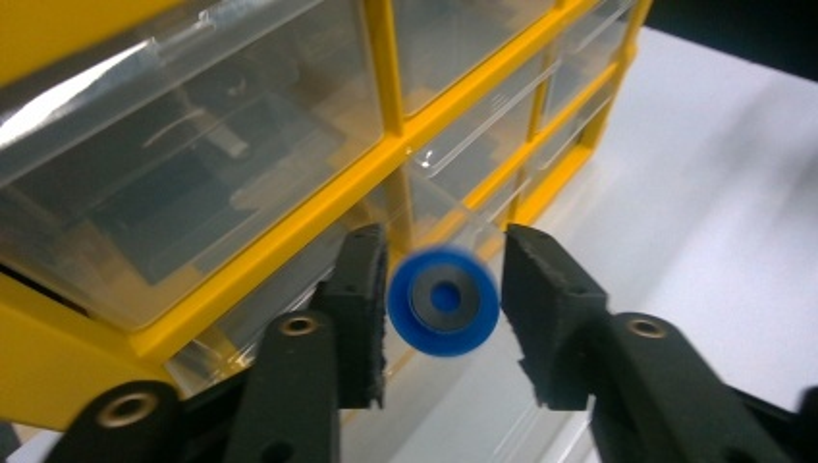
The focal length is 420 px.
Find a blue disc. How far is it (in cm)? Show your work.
Position in the image: (440, 301)
Endpoints: (443, 247), (443, 355)
Size in pixels = 355 - 247 = 108 px
Physical size ≈ 2.3 cm
Depth = focal length × physical size / size in pixels = 420 × 2.3 / 108 = 8.9 cm
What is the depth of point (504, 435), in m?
0.30
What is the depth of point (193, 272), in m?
0.14
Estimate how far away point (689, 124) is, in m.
0.46
